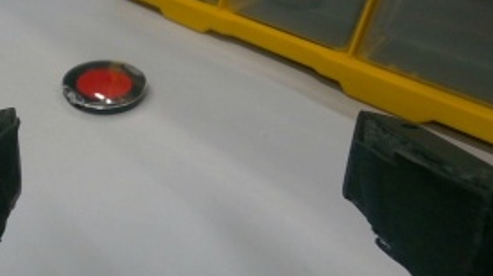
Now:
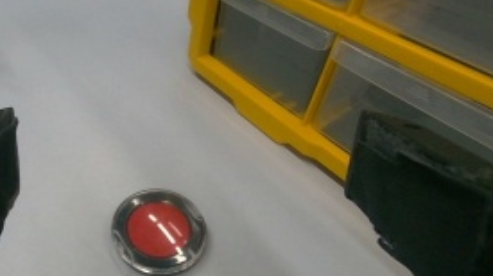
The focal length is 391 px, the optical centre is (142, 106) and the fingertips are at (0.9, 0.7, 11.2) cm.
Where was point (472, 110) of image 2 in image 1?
out of view
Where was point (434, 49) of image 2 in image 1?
out of view
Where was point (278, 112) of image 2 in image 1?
[198, 5]
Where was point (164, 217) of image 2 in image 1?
[108, 74]
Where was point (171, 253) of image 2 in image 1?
[116, 96]
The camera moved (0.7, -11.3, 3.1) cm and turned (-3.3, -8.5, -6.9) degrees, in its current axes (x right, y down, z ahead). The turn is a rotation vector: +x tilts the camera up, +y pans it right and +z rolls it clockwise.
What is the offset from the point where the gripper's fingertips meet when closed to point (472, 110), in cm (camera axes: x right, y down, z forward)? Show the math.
In image 1: out of view, so can't triangulate
Depth ≈ 20.4 cm
Right of the camera ≈ 17.4 cm
Down from the camera ≈ 0.2 cm
Offset = (right, down, depth) - fingertips = (17.4, 0.2, 20.4) - (0.9, 0.7, 11.2) = (16.5, -0.5, 9.2) cm
If I closed now, would that point be between the fingertips? no
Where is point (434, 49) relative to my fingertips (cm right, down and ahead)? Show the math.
In image 1: out of view, so can't triangulate
Depth ≈ 22.0 cm
Right of the camera ≈ 16.6 cm
Down from the camera ≈ -3.3 cm
Offset = (right, down, depth) - fingertips = (16.6, -3.3, 22.0) - (0.9, 0.7, 11.2) = (15.7, -4.0, 10.8) cm
If I closed now, would that point be between the fingertips? no
